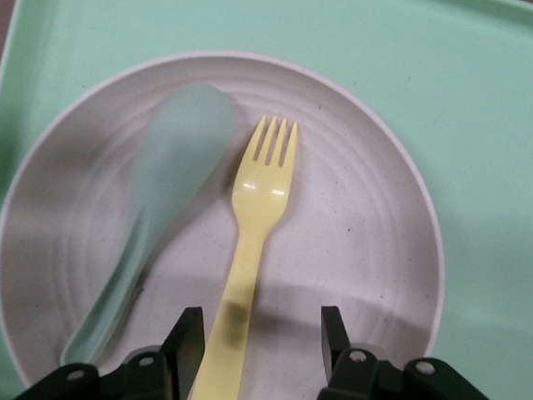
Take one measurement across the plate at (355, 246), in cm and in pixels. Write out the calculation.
Physical size ≈ 19.3 cm
Edge pixels: (6, 201), (443, 259)
Size in the image = sqrt((443 - 6)^2 + (259 - 201)^2) = 441 px
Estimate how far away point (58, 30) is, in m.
0.181
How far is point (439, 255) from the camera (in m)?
0.159
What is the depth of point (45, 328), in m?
0.171
